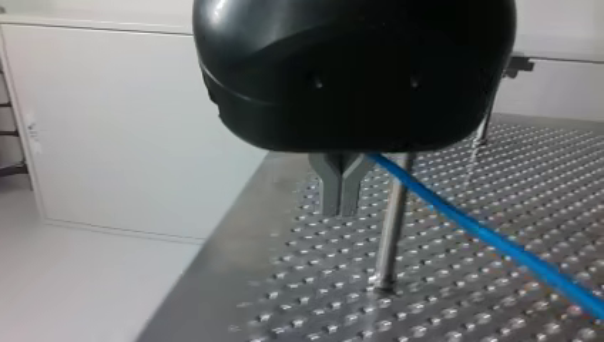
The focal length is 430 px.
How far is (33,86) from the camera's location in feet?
4.372

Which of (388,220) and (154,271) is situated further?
(154,271)

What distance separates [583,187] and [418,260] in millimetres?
250

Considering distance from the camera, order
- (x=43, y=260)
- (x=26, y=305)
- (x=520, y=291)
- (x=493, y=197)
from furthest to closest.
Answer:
1. (x=43, y=260)
2. (x=26, y=305)
3. (x=493, y=197)
4. (x=520, y=291)

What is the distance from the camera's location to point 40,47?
4.166ft

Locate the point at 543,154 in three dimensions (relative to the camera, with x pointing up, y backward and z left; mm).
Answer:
(37, -532, -289)

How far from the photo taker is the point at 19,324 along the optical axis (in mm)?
1133

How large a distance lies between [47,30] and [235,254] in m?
1.261

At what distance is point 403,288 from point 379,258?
0.091ft

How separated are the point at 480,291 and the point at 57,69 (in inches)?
54.42

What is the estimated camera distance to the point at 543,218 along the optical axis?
0.385 metres

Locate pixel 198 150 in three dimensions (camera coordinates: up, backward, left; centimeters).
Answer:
(10.5, -133.1, 33.3)

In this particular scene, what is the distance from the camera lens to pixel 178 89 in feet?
4.112

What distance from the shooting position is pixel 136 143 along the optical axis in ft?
4.452

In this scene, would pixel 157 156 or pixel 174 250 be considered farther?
pixel 174 250

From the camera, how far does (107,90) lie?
1.294m

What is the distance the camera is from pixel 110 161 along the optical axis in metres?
1.403

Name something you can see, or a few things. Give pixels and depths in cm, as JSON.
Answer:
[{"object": "upright post", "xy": [388, 228], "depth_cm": 26.8}]
